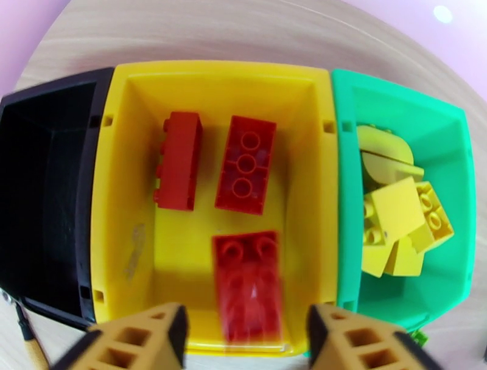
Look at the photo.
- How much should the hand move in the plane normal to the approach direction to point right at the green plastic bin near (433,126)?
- right 13.9 centimetres, then up 5.9 centimetres
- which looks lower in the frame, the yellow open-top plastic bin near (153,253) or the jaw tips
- the jaw tips
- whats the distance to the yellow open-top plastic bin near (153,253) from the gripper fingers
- 11.1 centimetres
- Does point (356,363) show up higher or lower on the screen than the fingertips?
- lower
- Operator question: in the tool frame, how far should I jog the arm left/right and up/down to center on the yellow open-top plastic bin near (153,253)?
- left 7.0 centimetres, then down 3.8 centimetres
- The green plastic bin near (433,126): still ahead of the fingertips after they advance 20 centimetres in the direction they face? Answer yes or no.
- no
